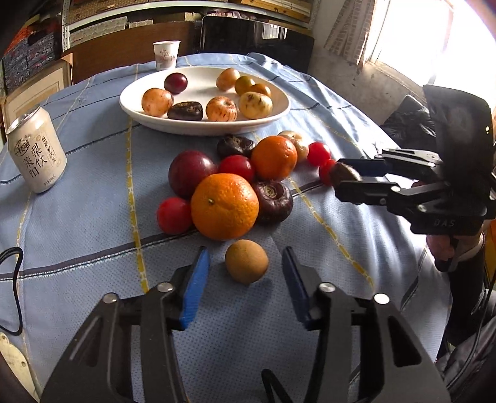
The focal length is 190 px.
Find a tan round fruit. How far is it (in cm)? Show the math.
Position in the image: (247, 260)
Endpoints: (233, 243), (259, 279)
Span in the image = √((259 − 233)² + (279 − 243)²) = 44 px
Actual span ≈ 2.8 cm
Depth = focal length × actual span ÷ span in the image = 190 × 2.8 ÷ 44 = 12.1 cm
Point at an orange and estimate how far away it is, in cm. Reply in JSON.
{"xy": [224, 202], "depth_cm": 11.7}
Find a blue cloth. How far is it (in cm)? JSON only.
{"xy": [85, 231], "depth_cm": 11.9}
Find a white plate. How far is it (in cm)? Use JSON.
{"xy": [200, 90], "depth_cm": 29.1}
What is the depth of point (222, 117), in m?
0.197
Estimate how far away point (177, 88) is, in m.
0.253
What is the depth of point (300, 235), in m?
0.155
